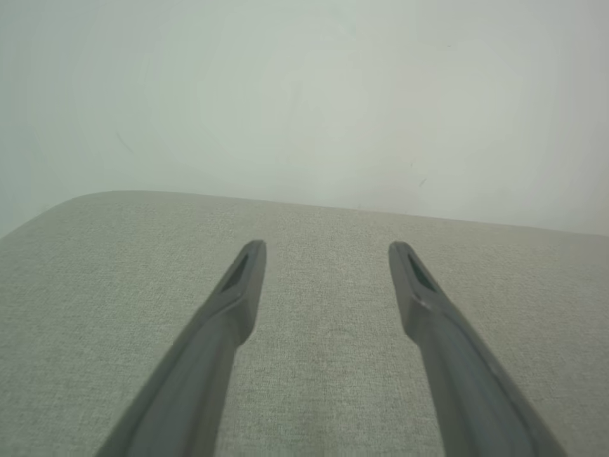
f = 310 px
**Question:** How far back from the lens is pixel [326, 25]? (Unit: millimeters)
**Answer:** 479 millimeters

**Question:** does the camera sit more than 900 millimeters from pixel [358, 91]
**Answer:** nope

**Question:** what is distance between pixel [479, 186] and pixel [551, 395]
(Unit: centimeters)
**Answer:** 49.8 centimeters

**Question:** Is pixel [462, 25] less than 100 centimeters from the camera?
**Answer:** yep

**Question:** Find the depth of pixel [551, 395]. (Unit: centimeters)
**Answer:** 20.5 centimeters

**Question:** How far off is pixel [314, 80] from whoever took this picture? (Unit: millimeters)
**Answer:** 519 millimeters

